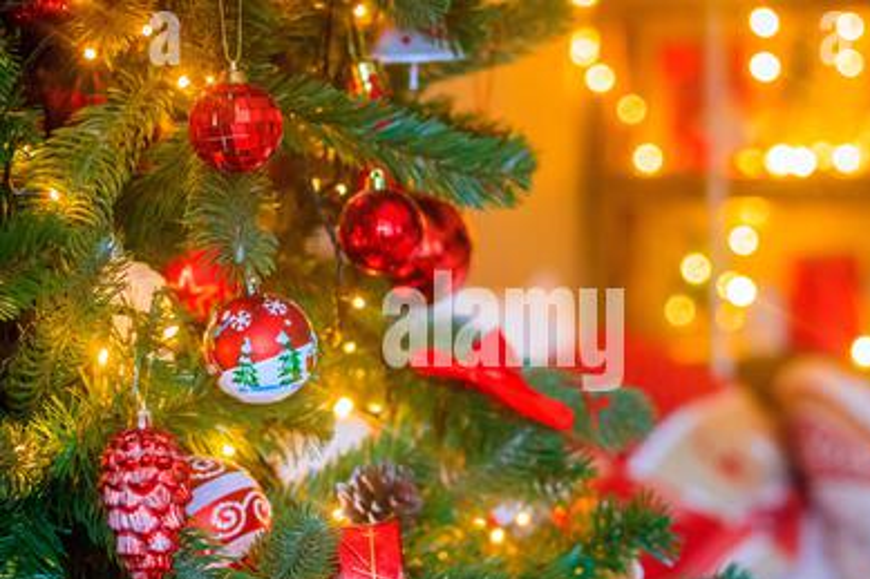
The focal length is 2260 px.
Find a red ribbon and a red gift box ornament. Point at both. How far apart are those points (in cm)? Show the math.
Red ribbon: at (495, 381), depth ≈ 141.2 cm
Red gift box ornament: at (370, 562), depth ≈ 127.0 cm
Gap in the image plane ≈ 12.2 cm
Depth gap = 141.2 - 127.0 = 14.2 cm
Straight-line distance = √(gap in the image plane² + depth gap²) = √(12.2² + 14.2²) = 18.7 cm
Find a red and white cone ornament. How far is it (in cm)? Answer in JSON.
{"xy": [146, 501], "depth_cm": 117.7}
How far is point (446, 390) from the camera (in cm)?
144.6
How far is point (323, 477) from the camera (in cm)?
138.2
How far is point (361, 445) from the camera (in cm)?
138.9
